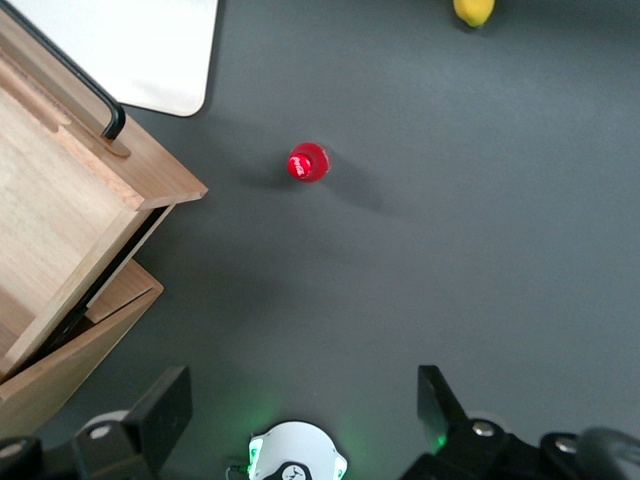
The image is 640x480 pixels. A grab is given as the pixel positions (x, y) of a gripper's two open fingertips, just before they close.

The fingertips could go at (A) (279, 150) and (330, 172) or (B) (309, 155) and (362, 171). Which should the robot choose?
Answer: A

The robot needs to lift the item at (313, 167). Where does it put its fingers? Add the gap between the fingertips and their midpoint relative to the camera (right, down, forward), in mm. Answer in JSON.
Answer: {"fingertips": [[298, 141], [319, 185]], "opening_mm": 57, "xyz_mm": [-19, -91, 459]}

